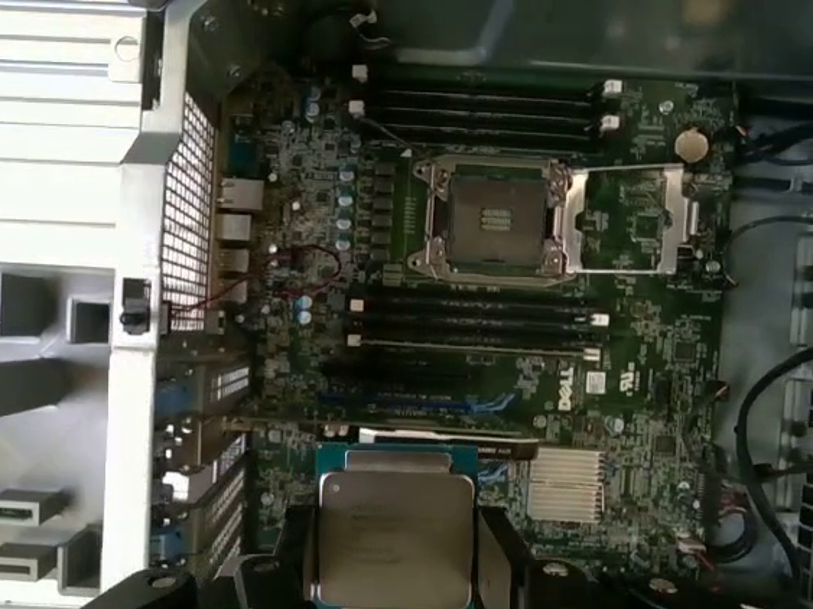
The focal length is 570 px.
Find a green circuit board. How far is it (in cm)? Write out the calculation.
Pixel: (345, 191)
Endpoints: (250, 302), (720, 329)
Apparent size = √((720 − 250)² + (329 − 302)²) = 471 px
True size ≈ 29.1 cm
Depth = focal length × true size / apparent size = 570 × 29.1 / 471 = 35.2 cm
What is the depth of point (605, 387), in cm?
35.2
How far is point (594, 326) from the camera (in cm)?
34.5
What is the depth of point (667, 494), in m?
0.35
